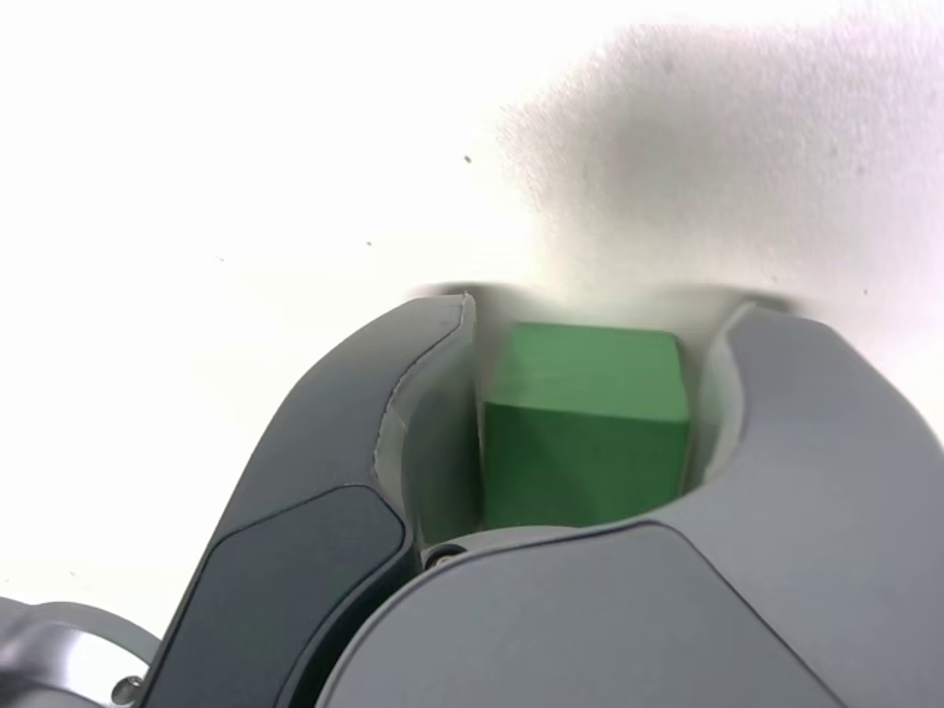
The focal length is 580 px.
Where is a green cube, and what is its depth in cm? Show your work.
Location: (584, 401)
Edge pixels: (484, 425), (688, 425)
Apparent span = 688 - 484 = 204 px
True span ~ 3.8 cm
Depth = focal length * true span / apparent span = 580 * 3.8 / 204 = 10.8 cm
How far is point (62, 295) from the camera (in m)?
0.176
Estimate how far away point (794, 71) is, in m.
0.110
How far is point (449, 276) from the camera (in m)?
0.145
